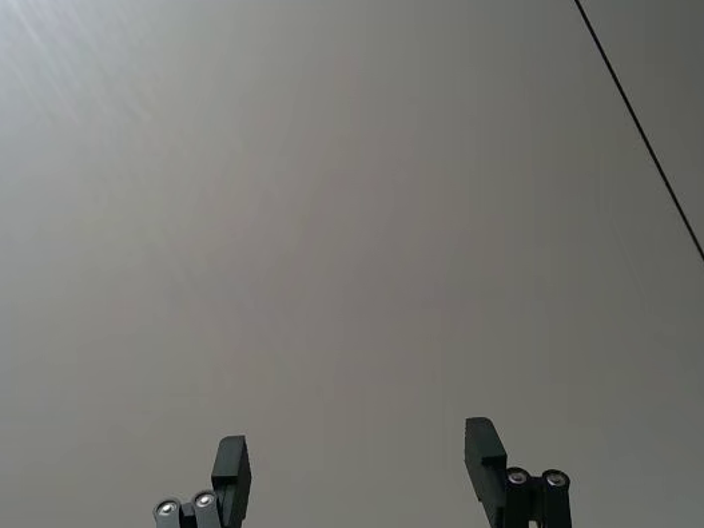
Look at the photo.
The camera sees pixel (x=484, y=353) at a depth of 41.7 centimeters.
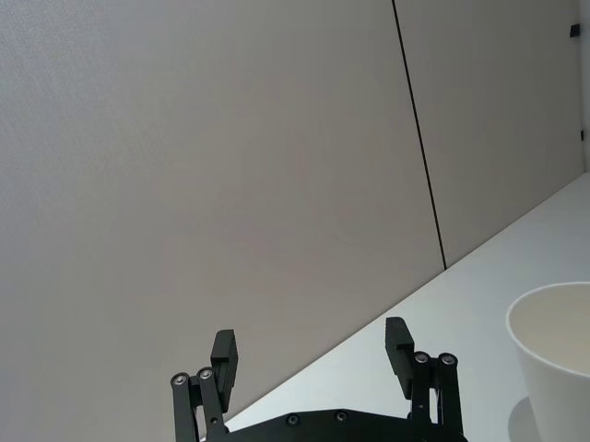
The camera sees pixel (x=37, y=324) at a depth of 28.2 centimeters.
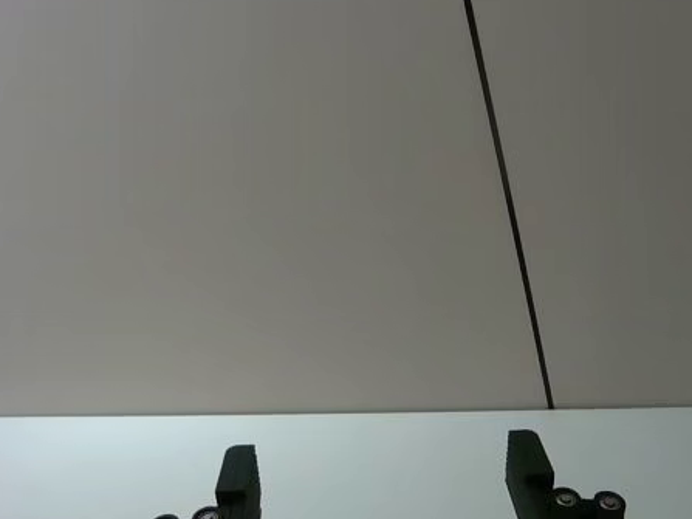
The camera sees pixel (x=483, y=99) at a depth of 38.3 centimeters.
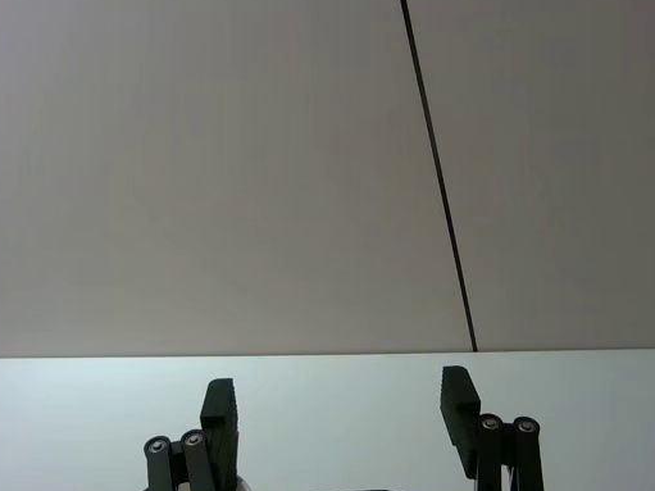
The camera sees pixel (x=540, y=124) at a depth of 36.5 centimeters.
